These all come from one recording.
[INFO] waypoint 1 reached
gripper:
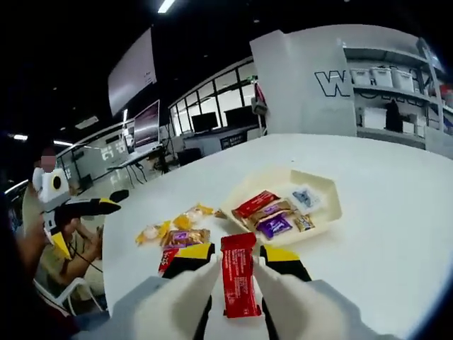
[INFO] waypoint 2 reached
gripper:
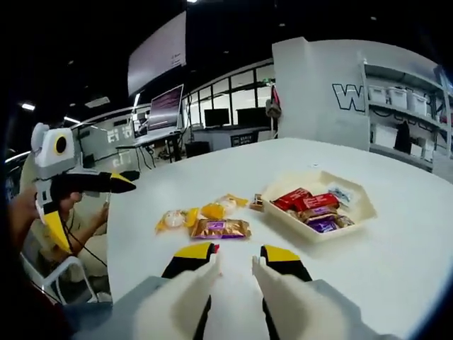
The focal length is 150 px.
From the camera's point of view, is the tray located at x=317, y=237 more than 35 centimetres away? Nope
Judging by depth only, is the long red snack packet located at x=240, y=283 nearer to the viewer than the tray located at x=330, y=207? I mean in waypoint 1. Yep
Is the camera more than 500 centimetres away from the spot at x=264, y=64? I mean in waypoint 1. Nope
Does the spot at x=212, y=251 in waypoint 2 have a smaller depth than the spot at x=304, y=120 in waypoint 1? Yep
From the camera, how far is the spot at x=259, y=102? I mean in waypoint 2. 352.1 centimetres
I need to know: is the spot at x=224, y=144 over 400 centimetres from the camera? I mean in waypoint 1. Nope
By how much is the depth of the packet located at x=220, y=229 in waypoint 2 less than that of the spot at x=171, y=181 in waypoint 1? 33.1 centimetres
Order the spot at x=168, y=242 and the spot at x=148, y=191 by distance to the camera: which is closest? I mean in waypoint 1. The spot at x=168, y=242
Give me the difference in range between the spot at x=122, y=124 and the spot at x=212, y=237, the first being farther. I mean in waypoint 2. 384.2 centimetres
